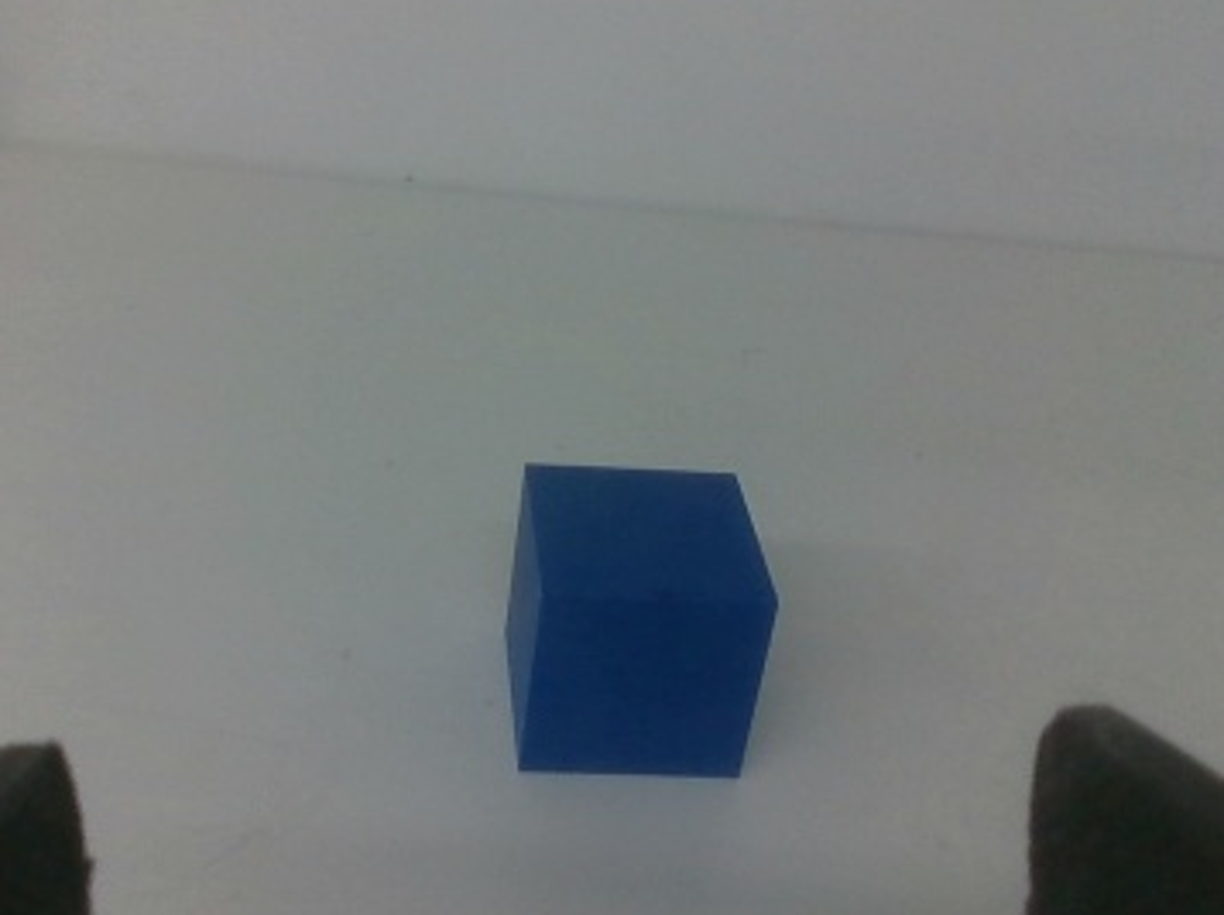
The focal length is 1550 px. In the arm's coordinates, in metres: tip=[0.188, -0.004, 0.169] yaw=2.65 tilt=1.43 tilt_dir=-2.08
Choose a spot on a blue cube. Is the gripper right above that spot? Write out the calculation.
Blue cube: pixel (632, 621)
Going straight down, the gripper lands: below the picture
Error right in the picture ≈ 0.029 m
Error up in the picture ≈ 0.169 m
Picture right, in the arm's axes = (cos(yaw), sin(yaw)) = (cos(2.65), sin(2.65)) = (-0.882, 0.472)
Picture up, in the arm's axes = (-sin(yaw), cos(yaw)) = (-0.472, -0.882)
Move = error right * picture right + error up * picture up = 0.029 * (-0.882, 0.472) + 0.169 * (-0.472, -0.882) = (-0.105, -0.135) m
Goal = tip + move = (0.188, -0.004) + (-0.105, -0.135) = (0.083, -0.139) m
Distance to move = sqrt((-0.105)^2 + (-0.135)^2) = 0.171 m
Lined up (within 0.02 m)? 0.171 >= 0.02, so no
